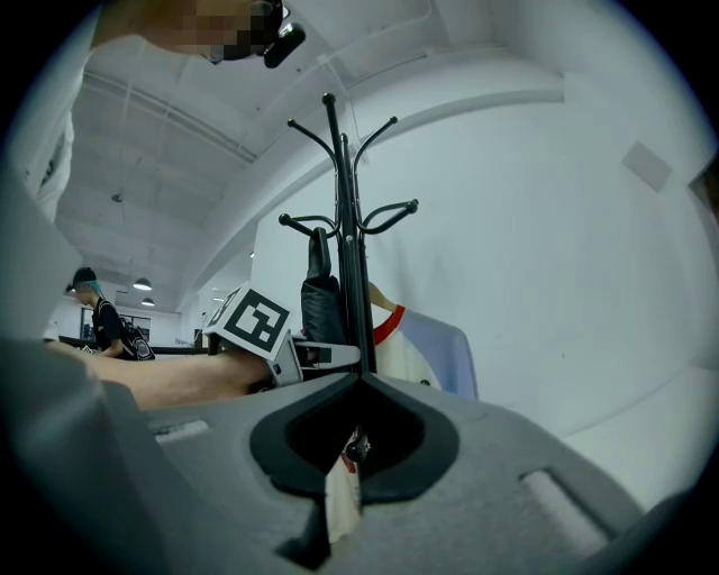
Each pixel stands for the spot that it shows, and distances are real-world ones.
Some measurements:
Point [464, 220] and point [239, 303] are 667 mm apart.
distance from point [271, 237] to point [319, 261] is roughly 1179 mm
The segment joining point [252, 310] and point [252, 172] has a length of 2913 mm.
The z-distance from the camera to point [464, 220] is 526 mm.
